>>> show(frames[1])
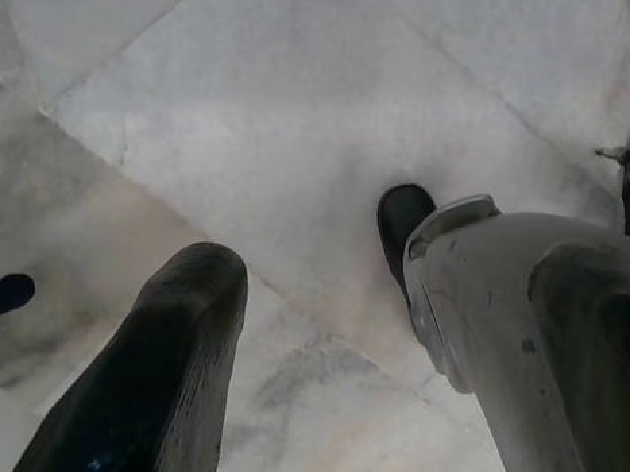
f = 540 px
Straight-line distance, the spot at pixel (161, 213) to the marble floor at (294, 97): twenty centimetres.
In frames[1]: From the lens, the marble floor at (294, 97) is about fifty-eight centimetres away.
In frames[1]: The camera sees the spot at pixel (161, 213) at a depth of sixty-one centimetres.
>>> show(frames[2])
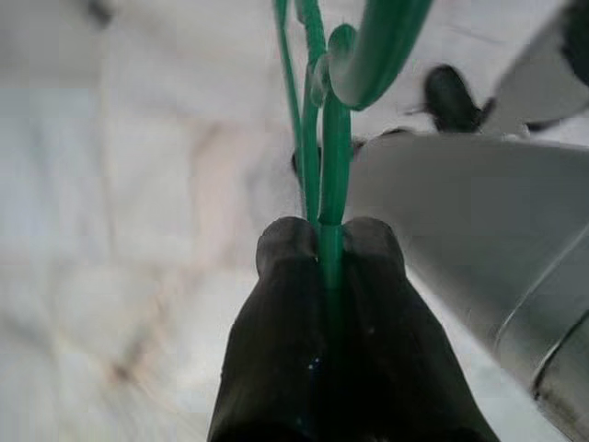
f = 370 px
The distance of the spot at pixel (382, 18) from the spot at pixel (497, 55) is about sixty-four centimetres.
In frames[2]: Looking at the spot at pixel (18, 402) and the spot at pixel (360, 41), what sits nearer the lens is the spot at pixel (360, 41).
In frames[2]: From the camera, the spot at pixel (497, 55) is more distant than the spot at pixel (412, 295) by fifty-one centimetres.
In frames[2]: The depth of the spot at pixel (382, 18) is six centimetres.
